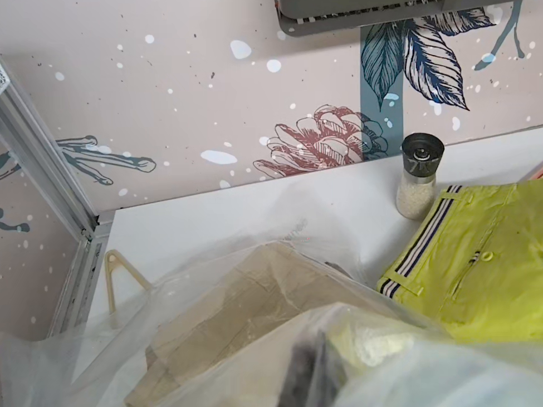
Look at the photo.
Out of pixel [411, 257] and pixel [145, 215], the one further from the camera is pixel [145, 215].
Pixel [18, 100] sits 23.4 inches from the camera.
Pixel [382, 113] is more remote from the camera than pixel [89, 48] by 5.3 inches.
